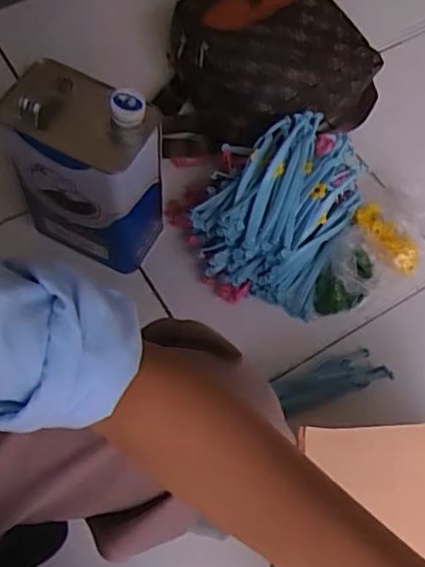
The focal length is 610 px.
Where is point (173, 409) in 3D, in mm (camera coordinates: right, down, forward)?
(-19, 62, 302)

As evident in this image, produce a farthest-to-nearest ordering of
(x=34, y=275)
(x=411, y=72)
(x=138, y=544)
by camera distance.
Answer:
(x=411, y=72) > (x=138, y=544) > (x=34, y=275)

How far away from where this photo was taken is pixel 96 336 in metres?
0.298

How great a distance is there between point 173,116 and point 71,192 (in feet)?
0.846

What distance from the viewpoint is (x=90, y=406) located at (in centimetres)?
30.2

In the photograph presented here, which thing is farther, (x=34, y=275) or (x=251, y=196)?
(x=251, y=196)

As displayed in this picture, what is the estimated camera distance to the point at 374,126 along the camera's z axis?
969 mm

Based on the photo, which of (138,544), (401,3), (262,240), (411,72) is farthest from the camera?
(401,3)

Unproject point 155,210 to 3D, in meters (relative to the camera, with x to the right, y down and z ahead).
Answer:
(-0.079, -0.100, 0.841)

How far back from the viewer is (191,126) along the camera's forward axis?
92.0 centimetres

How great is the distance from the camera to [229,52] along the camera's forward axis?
2.740ft

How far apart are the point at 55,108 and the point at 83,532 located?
0.480 metres

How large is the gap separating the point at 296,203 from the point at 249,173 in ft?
0.244

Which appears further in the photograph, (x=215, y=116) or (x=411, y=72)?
(x=411, y=72)

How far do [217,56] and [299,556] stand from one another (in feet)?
2.399

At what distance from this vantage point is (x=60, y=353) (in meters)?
0.287

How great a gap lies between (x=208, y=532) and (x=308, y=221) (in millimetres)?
404

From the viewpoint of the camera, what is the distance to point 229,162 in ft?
2.858

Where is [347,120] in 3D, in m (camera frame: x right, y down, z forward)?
(0.205, -0.247, 0.927)

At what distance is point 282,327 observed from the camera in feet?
2.748

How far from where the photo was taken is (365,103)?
934 millimetres

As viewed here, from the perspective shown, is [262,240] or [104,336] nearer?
[104,336]

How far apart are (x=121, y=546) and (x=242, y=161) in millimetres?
580
